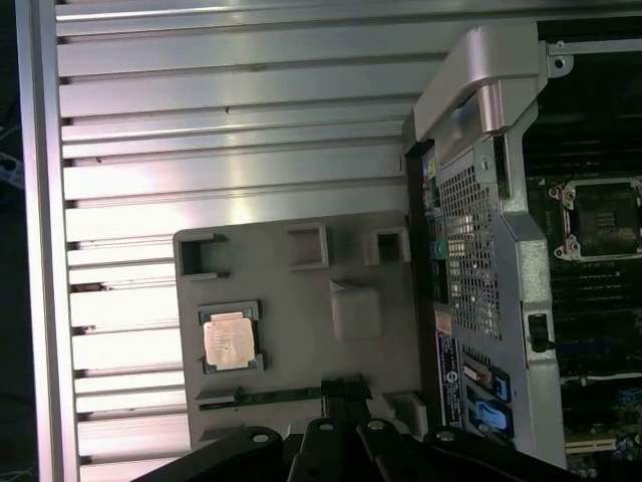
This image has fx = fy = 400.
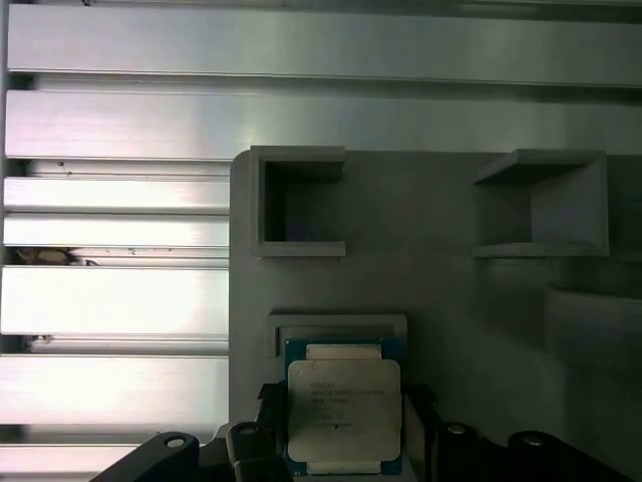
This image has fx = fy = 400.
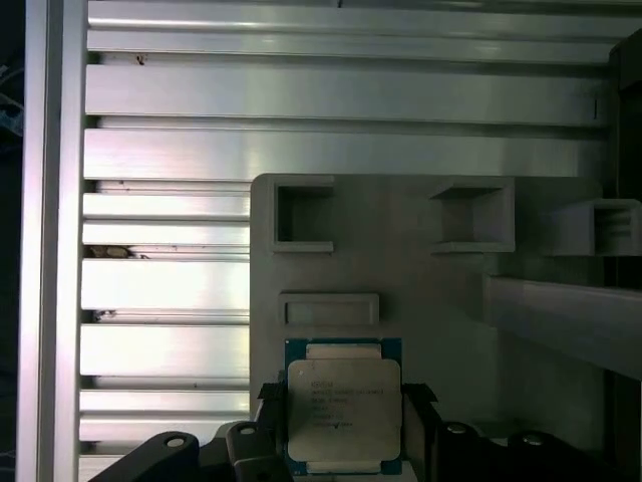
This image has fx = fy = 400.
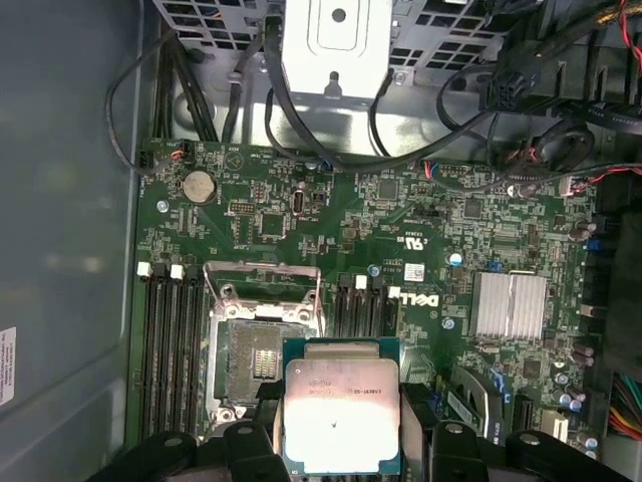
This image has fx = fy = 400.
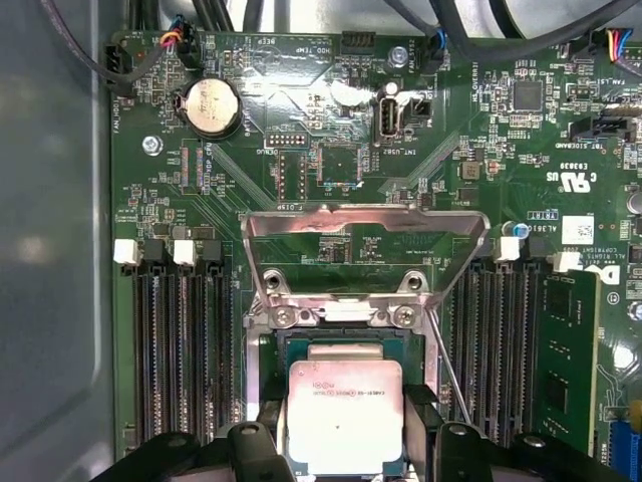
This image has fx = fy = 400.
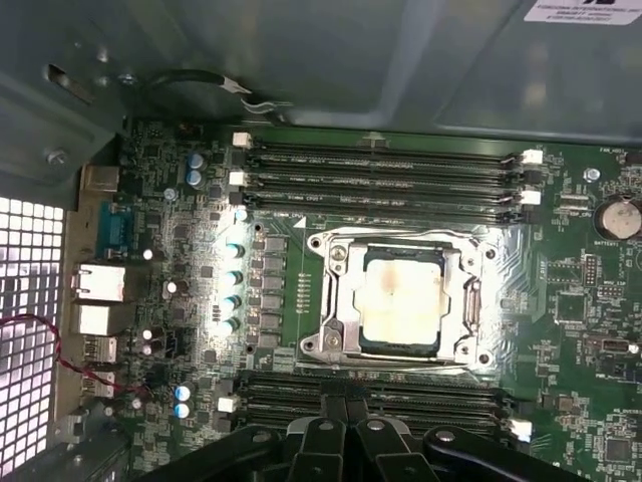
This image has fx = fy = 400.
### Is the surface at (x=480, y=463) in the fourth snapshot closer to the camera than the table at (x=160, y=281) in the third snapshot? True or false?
true

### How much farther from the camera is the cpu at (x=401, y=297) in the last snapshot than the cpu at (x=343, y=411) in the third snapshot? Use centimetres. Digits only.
6.5

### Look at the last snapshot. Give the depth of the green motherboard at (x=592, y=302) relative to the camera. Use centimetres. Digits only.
21.4

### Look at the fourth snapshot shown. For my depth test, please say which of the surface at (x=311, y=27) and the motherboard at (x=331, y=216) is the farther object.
motherboard at (x=331, y=216)

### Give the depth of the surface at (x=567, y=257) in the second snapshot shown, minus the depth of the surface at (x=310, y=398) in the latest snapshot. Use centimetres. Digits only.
-3.4

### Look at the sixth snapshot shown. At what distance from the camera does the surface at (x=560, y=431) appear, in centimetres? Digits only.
21.3

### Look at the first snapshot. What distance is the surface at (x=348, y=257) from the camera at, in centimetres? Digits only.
36.9

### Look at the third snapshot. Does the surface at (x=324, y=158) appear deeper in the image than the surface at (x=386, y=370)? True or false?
true

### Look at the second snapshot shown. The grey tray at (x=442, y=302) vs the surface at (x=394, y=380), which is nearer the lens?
surface at (x=394, y=380)

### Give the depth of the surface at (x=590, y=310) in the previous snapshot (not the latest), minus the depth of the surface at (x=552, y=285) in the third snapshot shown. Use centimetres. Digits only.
-4.7

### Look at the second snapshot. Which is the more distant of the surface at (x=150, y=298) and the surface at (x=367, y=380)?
surface at (x=150, y=298)

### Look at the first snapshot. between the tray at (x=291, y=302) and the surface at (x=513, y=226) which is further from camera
tray at (x=291, y=302)

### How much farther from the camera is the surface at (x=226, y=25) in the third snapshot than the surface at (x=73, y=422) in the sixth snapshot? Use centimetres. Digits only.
5.0

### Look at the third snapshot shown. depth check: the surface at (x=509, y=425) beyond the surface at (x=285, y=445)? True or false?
true

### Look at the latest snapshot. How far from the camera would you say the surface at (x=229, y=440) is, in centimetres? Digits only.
10.2

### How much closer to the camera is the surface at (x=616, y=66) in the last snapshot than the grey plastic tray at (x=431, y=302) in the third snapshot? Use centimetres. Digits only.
10.1

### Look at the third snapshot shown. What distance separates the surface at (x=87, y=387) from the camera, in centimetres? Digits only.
24.0

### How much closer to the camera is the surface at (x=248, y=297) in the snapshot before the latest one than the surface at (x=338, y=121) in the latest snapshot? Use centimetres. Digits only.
6.0

